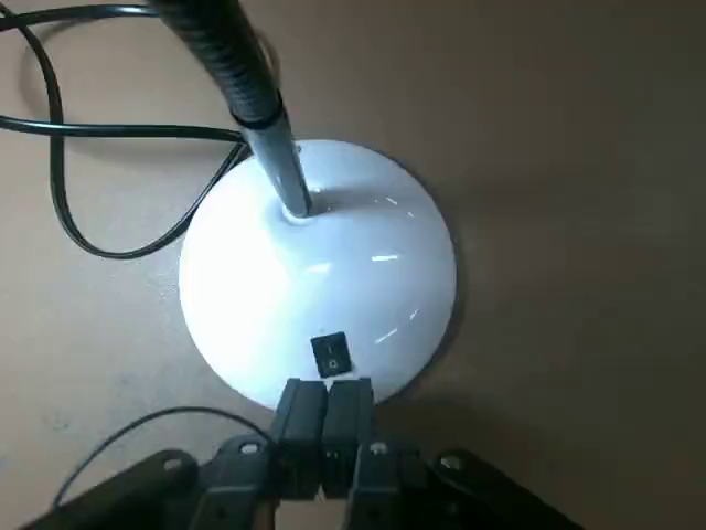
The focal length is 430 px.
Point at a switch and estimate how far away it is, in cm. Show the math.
Location: (330, 354)
Edges: (314, 359), (349, 351)
Apparent size = √((349 - 314)² + (359 - 351)²) = 36 px
Physical size ≈ 1.6 cm
Distance = focal length · physical size / apparent size = 430 · 1.6 / 36 = 19.1 cm
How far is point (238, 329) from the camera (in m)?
0.211
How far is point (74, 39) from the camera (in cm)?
22.5
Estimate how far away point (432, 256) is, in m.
0.213
